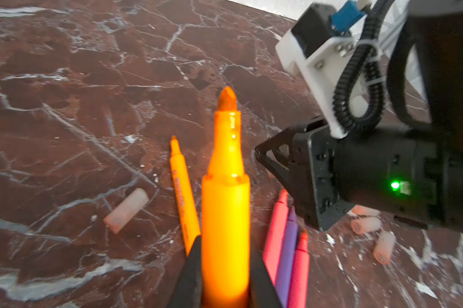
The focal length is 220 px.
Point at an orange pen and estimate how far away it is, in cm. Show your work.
Position in the image: (226, 181)
Opposite edges: (201, 203), (249, 203)
Size in pixels = 249 - 201 = 48 px
Physical size ≈ 1.4 cm
Distance from the camera = focal length × physical size / size in pixels = 220 × 1.4 / 48 = 6.4 cm
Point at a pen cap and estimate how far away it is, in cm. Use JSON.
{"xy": [136, 200], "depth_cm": 19.9}
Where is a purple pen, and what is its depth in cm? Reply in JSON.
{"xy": [285, 267], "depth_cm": 20.9}
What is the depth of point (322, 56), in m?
0.16
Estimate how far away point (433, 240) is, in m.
0.32
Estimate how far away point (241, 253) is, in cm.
6.5
